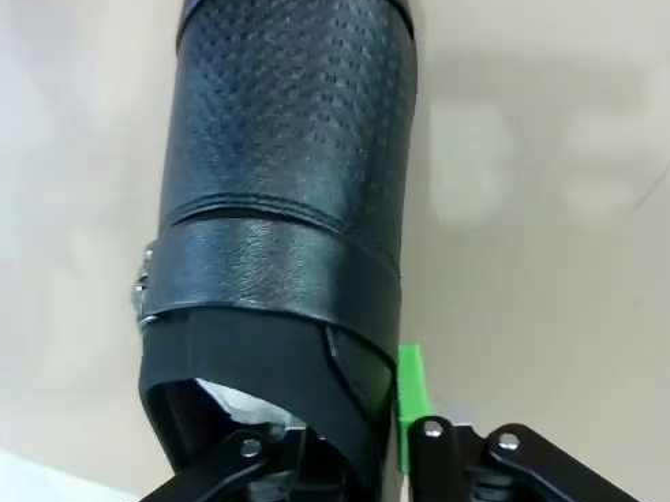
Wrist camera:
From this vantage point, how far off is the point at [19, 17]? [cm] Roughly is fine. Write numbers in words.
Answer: twenty-one centimetres
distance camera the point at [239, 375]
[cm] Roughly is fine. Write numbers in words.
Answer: ten centimetres
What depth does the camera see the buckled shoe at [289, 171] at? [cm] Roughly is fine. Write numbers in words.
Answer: eleven centimetres
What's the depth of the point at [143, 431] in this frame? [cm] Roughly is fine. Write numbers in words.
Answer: twenty-six centimetres
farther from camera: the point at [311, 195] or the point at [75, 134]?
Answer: the point at [75, 134]
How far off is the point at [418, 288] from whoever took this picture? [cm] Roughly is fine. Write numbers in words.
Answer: nineteen centimetres
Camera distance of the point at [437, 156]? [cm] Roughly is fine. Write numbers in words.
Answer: eighteen centimetres
